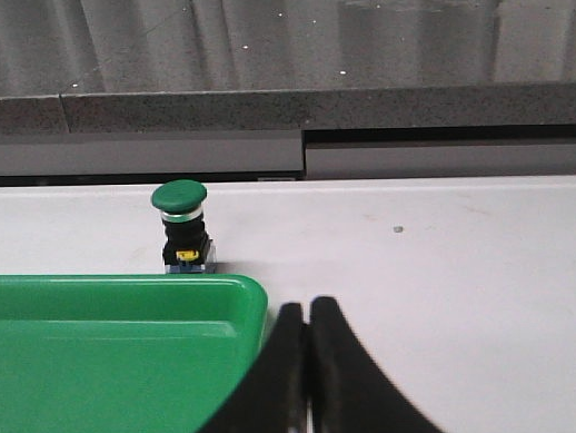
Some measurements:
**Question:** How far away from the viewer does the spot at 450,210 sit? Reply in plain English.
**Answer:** In camera coordinates, the spot at 450,210 has a depth of 486 mm.

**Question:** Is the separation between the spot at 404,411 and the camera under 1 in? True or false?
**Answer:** false

